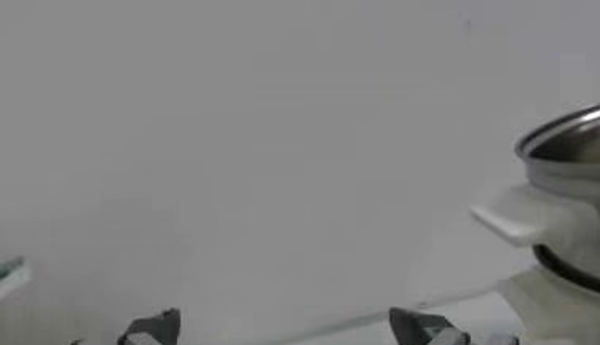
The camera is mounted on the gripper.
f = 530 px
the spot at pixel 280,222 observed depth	0.68 m
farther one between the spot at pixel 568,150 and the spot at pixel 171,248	the spot at pixel 171,248
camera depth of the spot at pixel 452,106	0.65 m
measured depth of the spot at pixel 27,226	0.71 m
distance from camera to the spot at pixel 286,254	0.69 m
